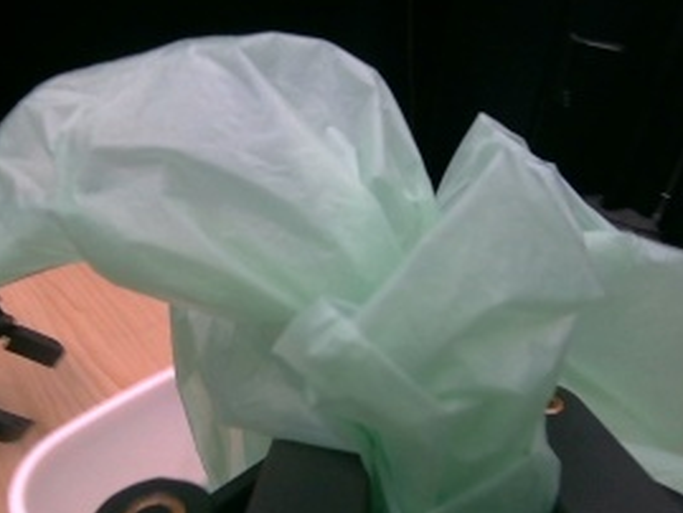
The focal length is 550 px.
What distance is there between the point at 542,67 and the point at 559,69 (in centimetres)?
5.3

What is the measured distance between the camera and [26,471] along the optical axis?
23.9 cm

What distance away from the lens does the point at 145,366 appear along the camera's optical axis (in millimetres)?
502

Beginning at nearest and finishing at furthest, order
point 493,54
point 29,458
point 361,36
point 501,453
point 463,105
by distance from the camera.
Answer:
point 501,453
point 29,458
point 361,36
point 493,54
point 463,105

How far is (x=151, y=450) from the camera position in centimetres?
29.6

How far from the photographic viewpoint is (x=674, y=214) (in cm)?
199.6

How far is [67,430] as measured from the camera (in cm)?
25.9

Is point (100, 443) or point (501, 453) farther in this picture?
point (100, 443)

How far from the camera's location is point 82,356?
19.95 inches

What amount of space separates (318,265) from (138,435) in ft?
0.853

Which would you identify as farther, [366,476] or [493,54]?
[493,54]

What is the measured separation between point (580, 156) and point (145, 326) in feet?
5.554

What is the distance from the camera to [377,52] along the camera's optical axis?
1.474m

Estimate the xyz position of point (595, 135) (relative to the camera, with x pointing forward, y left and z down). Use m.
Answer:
(1.931, -0.893, -0.424)

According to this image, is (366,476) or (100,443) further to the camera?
(100,443)

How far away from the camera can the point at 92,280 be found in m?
0.595

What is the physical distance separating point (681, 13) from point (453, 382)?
2.180 m

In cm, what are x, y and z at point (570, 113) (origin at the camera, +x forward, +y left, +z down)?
(159.8, -66.4, -41.6)

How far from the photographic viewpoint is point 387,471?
6.7 centimetres

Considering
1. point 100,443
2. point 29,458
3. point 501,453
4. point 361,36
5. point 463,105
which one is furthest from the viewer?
point 463,105

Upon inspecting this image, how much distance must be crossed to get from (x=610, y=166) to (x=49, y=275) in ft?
6.804

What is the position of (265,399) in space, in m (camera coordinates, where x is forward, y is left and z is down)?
(0.073, 0.010, 0.019)
